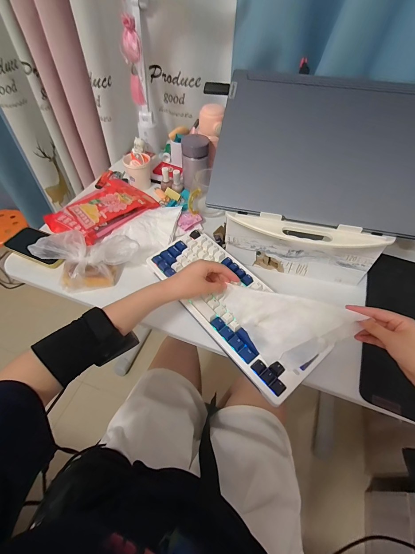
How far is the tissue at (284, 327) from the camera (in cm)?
41.7
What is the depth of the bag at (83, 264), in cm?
51.8
